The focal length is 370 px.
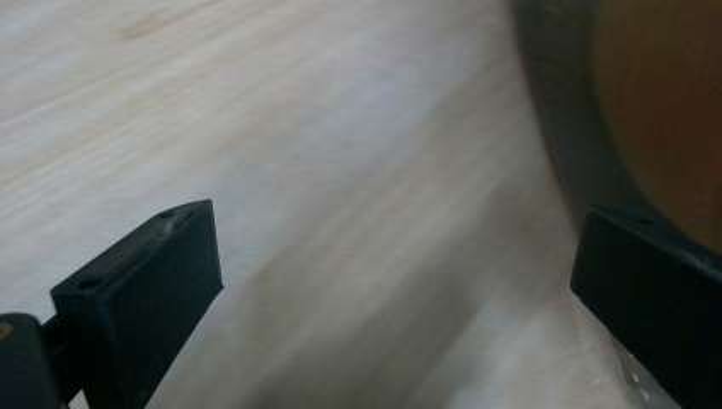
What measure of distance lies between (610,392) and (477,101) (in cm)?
11.1

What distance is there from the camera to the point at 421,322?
119 mm

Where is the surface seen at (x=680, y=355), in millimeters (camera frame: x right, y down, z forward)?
(57, 27, 66)

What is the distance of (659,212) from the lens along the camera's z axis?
136mm

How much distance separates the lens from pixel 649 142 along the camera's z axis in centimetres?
14.7

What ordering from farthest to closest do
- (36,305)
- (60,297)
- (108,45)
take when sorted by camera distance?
(108,45)
(36,305)
(60,297)

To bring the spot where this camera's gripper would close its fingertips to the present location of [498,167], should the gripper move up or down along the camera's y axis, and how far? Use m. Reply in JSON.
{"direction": "up", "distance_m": 0.021}

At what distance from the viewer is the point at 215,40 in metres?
0.143

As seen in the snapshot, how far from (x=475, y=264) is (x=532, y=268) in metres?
0.020

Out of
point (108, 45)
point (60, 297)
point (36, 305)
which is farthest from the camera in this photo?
point (108, 45)

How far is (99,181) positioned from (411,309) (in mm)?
112

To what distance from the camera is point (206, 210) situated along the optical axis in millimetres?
84

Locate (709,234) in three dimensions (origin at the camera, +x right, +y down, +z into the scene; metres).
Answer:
(0.127, 0.011, 0.134)

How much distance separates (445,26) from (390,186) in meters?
0.078

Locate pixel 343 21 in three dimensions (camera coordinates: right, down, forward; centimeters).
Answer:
(-0.7, -7.6, 15.2)

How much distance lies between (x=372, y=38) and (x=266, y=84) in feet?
0.156

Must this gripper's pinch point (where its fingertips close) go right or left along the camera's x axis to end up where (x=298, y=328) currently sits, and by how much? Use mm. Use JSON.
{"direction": "left", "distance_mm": 29}

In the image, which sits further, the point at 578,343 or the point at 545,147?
the point at 545,147

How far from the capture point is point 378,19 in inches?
6.06

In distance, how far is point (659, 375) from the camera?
0.229ft

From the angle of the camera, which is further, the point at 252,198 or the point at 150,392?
the point at 252,198

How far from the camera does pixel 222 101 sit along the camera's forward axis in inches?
5.34

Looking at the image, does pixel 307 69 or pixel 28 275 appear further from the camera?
pixel 307 69

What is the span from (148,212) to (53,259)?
31 millimetres

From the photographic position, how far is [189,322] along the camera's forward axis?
0.079 m

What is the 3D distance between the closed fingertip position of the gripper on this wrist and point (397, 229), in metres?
0.014

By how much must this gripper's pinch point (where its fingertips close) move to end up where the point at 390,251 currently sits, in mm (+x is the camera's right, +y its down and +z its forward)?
(0, 8, 11)
